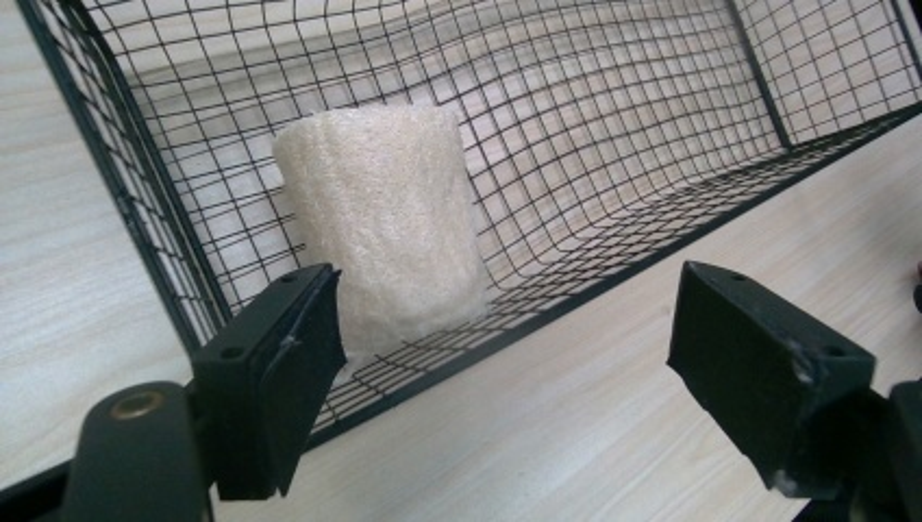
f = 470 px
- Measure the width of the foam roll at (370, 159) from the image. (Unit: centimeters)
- approximately 6 cm
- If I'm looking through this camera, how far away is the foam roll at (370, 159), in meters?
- approximately 0.15 m
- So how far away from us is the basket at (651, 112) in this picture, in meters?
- approximately 0.28 m
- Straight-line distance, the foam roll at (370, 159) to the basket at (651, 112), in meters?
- approximately 0.20 m
